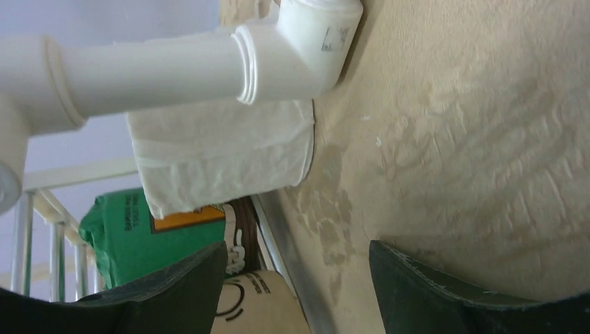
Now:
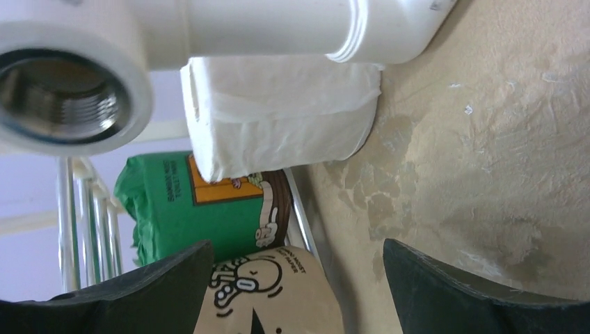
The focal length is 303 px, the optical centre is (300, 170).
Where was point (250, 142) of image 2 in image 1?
[183, 182]
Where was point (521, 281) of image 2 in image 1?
hidden
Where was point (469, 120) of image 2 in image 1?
[380, 152]
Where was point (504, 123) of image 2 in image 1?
[404, 156]
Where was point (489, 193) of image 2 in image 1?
[402, 224]
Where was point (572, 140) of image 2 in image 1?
[454, 176]
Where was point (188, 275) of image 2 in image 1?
on the gripper
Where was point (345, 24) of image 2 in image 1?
[238, 73]
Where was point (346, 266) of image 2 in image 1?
[311, 289]
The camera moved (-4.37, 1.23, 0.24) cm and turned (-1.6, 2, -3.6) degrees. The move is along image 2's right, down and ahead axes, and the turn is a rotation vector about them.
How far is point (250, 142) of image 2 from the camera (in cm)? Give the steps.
Match in image 1: (183, 182)
Lens distortion: small
Corrected for the turn = (183, 182) rotated by (1.6, -2, 3.6) degrees = (170, 166)
Shift in x = 170 − 250 = -80 px
Pixels from centre = 170 − 300 = -130 px
Depth = (focal length × move right − pixels from centre × move ahead) ÷ shift = (303 × (-4.37) − (-130) × 0.24) ÷ (-80) = (-1324.11 − (-31.2)) ÷ (-80) = -1292.91 ÷ (-80) = 16.2 cm
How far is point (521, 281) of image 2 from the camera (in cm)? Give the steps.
Match in image 1: hidden, so can't triangulate
Depth ≈ 12.3 cm
